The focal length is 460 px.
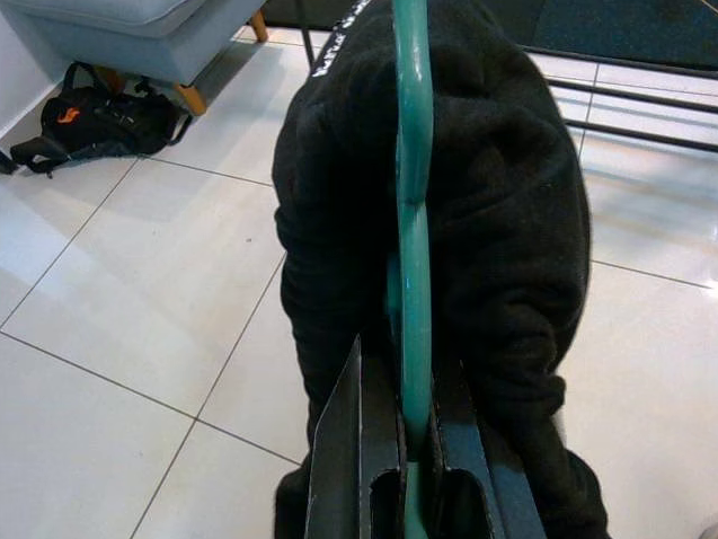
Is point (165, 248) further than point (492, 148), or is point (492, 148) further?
point (165, 248)

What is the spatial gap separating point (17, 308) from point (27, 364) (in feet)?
0.530

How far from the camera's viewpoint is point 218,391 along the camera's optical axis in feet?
2.706

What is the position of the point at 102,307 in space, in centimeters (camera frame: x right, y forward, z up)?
(-54.8, 96.7, -8.0)

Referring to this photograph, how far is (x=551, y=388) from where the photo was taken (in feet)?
0.295

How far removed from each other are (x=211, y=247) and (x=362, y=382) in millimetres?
992

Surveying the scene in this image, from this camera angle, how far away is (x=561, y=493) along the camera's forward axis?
8.8 centimetres

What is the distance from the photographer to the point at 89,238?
3.560ft

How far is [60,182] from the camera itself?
1.207 meters

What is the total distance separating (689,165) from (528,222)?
1.050 metres

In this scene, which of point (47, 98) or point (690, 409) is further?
point (47, 98)

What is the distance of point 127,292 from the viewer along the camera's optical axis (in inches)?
38.50

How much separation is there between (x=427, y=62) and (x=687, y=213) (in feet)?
3.267

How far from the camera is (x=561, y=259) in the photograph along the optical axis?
93mm

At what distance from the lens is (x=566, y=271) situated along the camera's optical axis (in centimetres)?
9.3

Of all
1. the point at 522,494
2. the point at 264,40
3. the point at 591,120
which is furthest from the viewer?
the point at 264,40

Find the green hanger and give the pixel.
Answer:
(413, 224)

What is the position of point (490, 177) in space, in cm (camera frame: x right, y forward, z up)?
(2.6, 9.1, 1.9)
